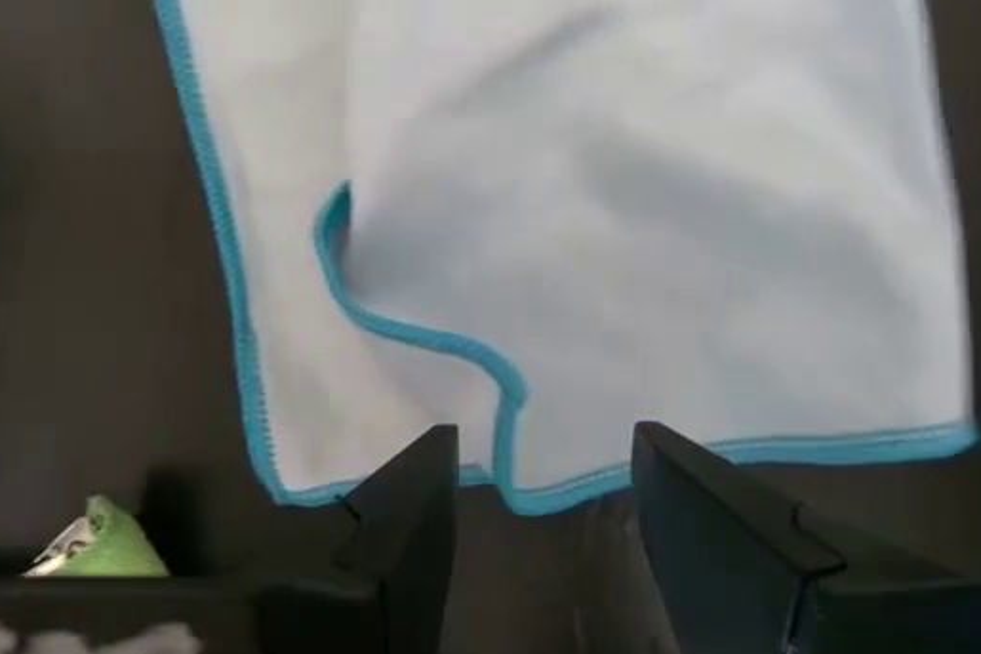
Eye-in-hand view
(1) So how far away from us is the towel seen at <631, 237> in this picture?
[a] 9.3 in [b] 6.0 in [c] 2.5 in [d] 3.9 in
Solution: b
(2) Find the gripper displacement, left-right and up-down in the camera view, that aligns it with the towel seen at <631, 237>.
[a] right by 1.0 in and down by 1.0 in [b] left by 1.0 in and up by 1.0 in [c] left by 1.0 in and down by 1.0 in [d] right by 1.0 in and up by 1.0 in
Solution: d
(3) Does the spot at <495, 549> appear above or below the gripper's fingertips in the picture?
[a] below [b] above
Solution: a
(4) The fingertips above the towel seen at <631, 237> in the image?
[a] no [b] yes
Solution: a
